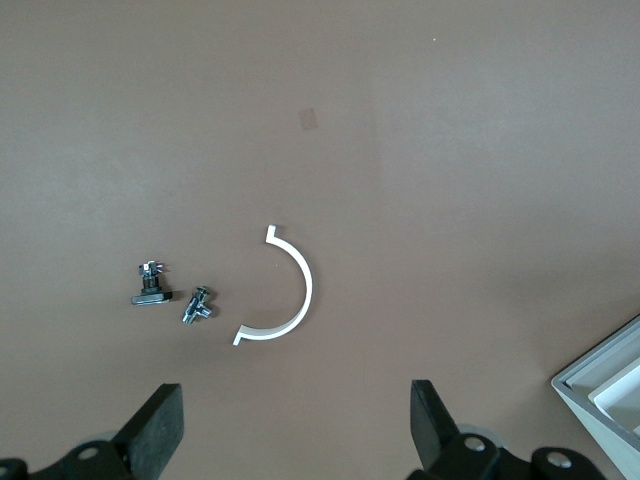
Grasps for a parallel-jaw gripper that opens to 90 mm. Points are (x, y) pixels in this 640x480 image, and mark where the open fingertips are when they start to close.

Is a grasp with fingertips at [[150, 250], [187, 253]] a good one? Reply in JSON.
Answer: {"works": false, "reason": "misses"}

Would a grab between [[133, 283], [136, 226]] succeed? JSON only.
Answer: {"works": false, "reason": "misses"}

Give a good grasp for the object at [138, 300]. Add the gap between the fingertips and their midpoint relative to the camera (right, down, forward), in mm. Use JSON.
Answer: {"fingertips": [[139, 257], [169, 307]], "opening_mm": 90, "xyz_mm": [-260, 60, 597]}

